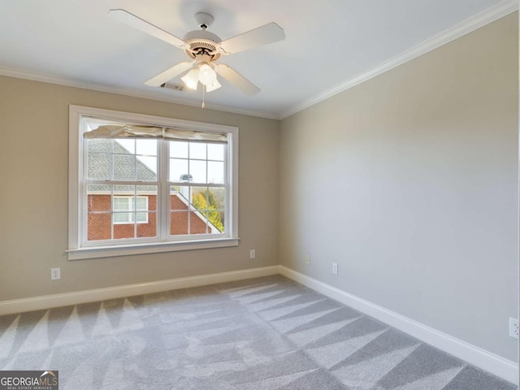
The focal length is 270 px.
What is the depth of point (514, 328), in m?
1.74
